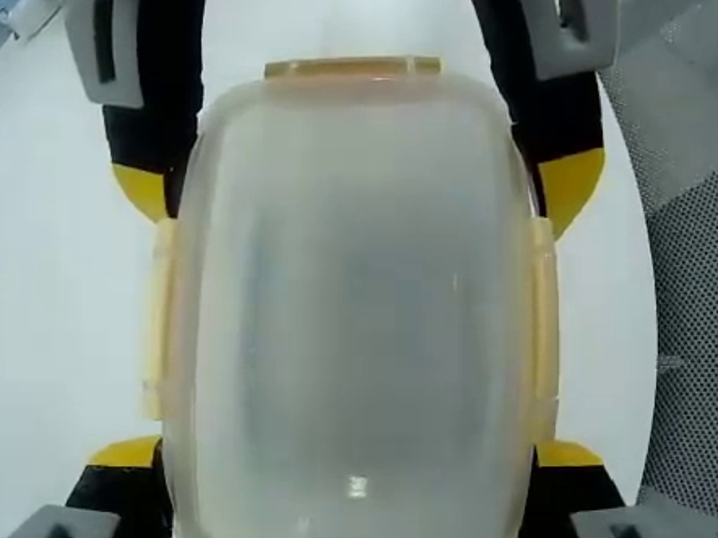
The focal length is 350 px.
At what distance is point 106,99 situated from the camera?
0.232ft

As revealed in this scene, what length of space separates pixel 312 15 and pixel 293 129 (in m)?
0.14

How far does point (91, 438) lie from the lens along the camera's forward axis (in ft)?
0.50

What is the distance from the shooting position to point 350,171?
0.486 ft

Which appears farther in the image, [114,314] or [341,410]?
[114,314]

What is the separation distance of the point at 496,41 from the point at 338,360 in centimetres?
12.5

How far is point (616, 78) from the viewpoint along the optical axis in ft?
0.63

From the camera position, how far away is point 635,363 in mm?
142

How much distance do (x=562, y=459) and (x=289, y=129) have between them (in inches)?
6.61

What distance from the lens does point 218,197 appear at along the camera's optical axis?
0.15 meters

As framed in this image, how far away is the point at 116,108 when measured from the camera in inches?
2.92

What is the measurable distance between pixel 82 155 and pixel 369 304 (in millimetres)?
261

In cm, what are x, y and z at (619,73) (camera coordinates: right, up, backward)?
(21.6, 16.5, -18.9)

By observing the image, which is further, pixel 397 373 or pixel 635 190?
pixel 635 190

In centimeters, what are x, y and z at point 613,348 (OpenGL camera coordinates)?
(13.8, -4.2, -14.6)

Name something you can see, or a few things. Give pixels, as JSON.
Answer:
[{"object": "clear container", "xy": [353, 335]}, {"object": "white counter", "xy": [30, 295]}]

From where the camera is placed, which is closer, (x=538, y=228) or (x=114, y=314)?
(x=538, y=228)

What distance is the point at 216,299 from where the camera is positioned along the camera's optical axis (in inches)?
5.52
